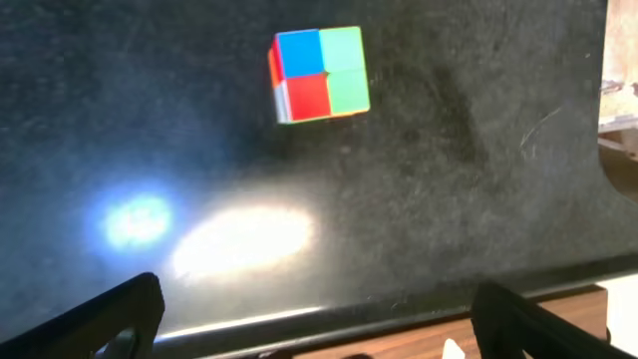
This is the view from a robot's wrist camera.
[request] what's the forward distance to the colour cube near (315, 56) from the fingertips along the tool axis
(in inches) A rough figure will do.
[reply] 5 in
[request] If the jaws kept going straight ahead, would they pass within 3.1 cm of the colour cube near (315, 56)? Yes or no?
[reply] no
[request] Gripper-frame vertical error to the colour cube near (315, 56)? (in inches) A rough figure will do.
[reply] up 2 in
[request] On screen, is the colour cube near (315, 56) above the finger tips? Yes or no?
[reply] yes
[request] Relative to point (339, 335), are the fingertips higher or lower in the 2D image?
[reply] higher
